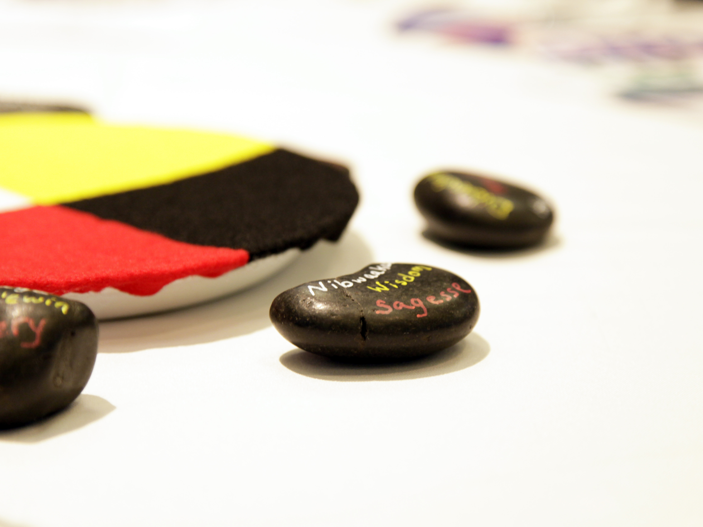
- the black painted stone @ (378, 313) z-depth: 34.2 cm
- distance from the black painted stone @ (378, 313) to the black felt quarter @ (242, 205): 10.7 cm
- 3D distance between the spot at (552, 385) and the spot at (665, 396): 3.2 cm
